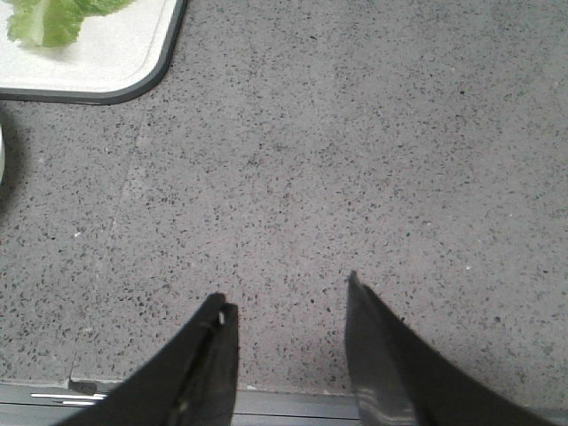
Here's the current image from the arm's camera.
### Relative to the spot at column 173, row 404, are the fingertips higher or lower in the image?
higher

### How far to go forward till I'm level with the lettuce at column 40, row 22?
around 26.1cm

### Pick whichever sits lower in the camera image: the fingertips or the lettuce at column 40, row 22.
the fingertips

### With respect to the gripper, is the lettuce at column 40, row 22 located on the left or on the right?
left

